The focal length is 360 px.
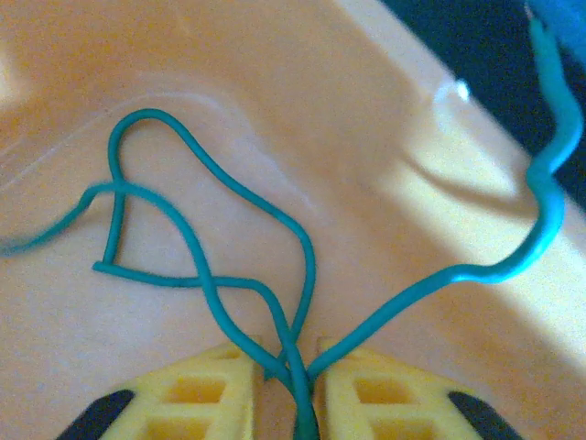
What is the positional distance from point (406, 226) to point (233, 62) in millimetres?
63

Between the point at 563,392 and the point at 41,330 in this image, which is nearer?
the point at 563,392

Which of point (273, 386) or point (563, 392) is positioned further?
point (273, 386)

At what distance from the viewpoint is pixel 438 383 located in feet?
0.219

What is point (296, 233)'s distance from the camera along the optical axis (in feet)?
0.361

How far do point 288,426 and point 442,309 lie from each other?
5.6cm

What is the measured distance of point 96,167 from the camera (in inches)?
4.43

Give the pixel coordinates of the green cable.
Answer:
[211,276]

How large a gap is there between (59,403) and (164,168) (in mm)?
76

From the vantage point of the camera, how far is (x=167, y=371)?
0.071 metres

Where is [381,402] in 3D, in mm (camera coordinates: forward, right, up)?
(73, 19, -37)

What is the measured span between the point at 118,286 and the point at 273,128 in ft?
0.219

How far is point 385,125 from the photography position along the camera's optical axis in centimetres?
6.6

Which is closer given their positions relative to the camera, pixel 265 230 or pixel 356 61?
pixel 356 61

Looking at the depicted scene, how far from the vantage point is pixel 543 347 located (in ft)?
0.249

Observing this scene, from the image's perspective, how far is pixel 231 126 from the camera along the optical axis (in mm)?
113

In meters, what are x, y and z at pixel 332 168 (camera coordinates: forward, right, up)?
(0.097, 0.012, 0.015)

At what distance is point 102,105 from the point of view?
11.2 cm
